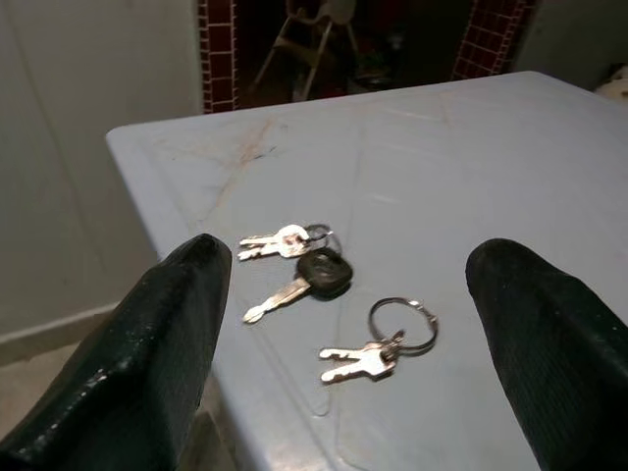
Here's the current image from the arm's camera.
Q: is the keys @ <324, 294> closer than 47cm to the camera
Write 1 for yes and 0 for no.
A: 1
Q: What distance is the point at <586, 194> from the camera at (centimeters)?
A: 40.0cm.
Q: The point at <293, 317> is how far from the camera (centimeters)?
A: 23.7cm.
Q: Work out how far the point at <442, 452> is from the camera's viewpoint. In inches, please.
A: 7.2in.
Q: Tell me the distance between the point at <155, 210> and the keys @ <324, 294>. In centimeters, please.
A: 15.1cm.
